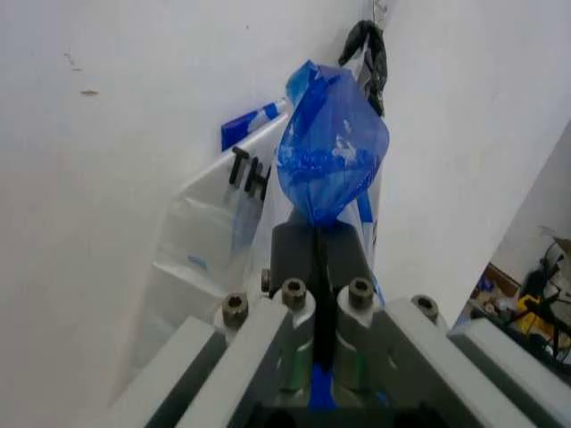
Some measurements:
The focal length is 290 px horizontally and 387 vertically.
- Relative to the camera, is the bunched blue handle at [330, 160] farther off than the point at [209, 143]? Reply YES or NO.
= NO
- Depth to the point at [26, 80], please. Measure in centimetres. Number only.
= 22.7
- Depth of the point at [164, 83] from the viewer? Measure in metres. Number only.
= 0.266
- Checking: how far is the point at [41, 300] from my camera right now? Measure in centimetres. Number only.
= 28.0
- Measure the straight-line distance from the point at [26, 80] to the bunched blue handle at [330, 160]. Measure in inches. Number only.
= 10.1
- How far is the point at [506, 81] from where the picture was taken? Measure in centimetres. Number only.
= 45.8
